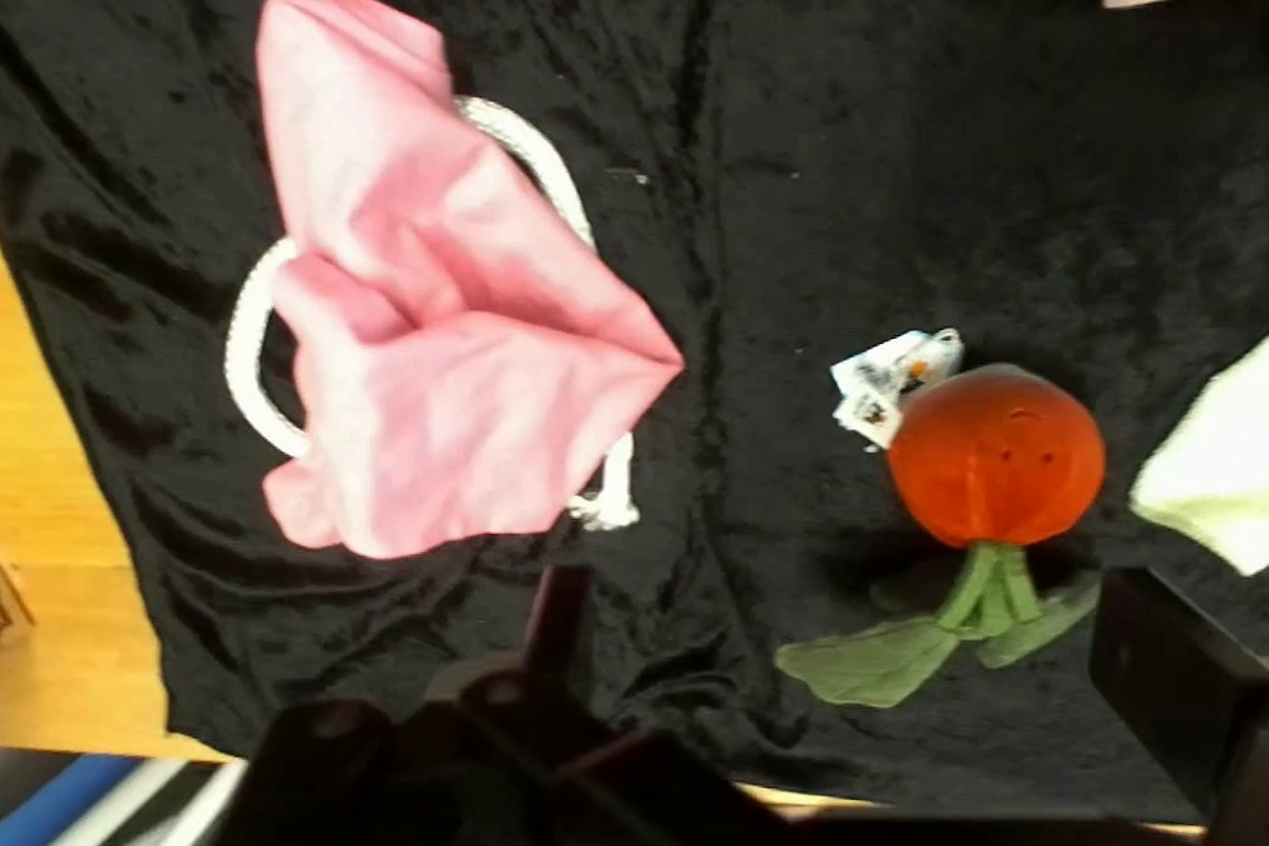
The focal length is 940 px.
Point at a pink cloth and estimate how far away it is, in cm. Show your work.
Position in the image: (485, 363)
Edge pixels: (275, 280), (612, 274)
Size in the image = √((612 - 275)² + (280 - 274)²) = 337 px
True size ≈ 13.5 cm
Depth = focal length · true size / size in the image = 940 · 13.5 / 337 = 37.7 cm
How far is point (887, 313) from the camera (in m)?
0.41
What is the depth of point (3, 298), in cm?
47.7
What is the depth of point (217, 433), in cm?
49.2
